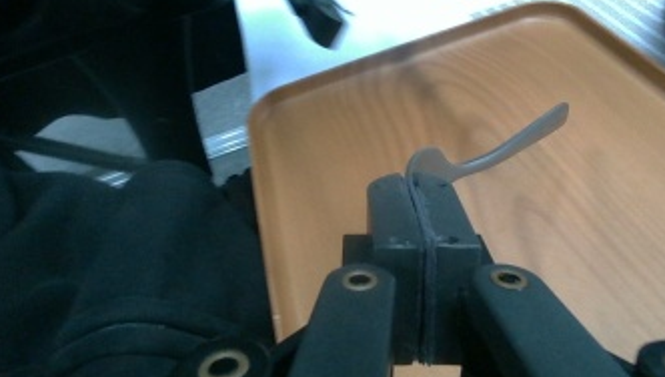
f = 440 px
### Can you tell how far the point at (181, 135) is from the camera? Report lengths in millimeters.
524 millimeters

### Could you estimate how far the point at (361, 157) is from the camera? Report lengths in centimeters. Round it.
29 centimeters

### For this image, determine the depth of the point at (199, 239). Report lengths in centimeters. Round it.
27 centimeters

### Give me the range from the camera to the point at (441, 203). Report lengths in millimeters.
100 millimeters

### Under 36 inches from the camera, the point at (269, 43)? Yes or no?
yes

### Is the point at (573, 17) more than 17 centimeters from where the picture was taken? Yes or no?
yes

